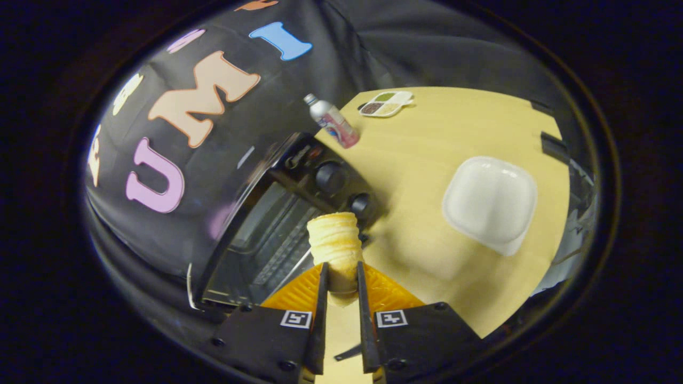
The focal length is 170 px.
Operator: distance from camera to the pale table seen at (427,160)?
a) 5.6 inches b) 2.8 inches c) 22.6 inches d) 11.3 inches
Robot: d
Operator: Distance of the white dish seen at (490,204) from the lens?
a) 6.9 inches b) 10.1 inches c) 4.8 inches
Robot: a
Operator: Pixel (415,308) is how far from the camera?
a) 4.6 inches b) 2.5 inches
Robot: b
